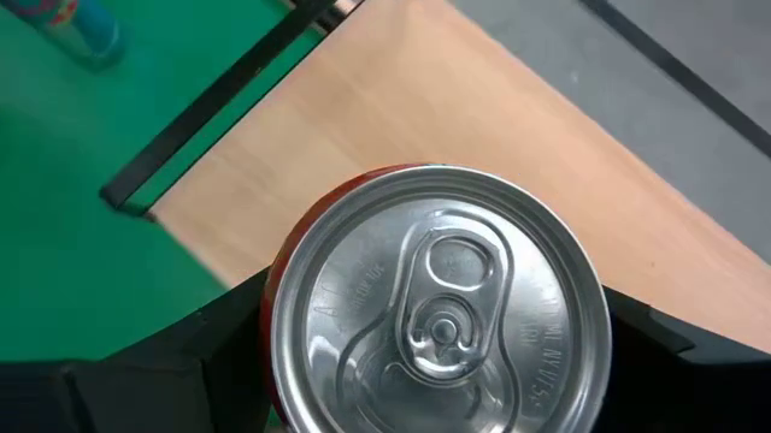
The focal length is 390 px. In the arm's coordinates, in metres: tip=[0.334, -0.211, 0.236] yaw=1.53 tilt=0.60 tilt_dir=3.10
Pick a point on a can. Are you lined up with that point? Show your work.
Can: at (435, 319)
Going straight down, the gripper lands at: (420, 280)
Offset right in the picture ~ -0.002 m
Offset up in the picture ~ -0.010 m
Picture right, in the arm's axes = (cos(yaw), sin(yaw)) = (cos(1.53), sin(1.53)) = (0.041, 0.999)
Picture up, in the arm's axes = (-sin(yaw), cos(yaw)) = (-0.999, 0.041)
Move = offset right * picture right + offset up * picture up = -0.002 * (0.041, 0.999) + (-0.010) * (-0.999, 0.041) = (0.010, -0.002) m
Target = tip + move = (0.334, -0.211) + (0.010, -0.002) = (0.344, -0.213) m
Distance to move = sqrt(0.010**2 + (-0.002)**2) = 0.010 m
Lined up (within 0.02 m)? 0.010 < 0.02, so yes
